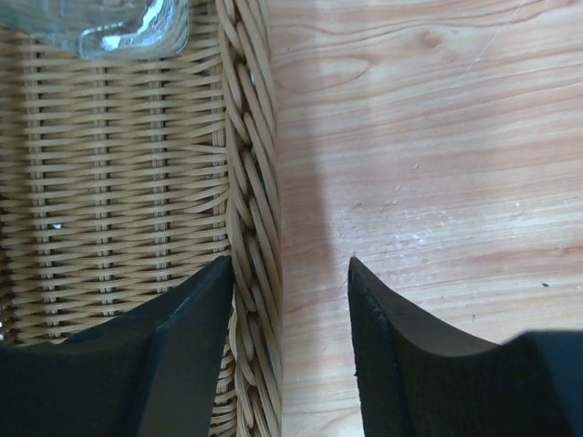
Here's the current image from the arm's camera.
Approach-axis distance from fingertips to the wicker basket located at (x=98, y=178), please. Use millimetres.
about 48 millimetres
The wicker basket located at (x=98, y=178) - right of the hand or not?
no
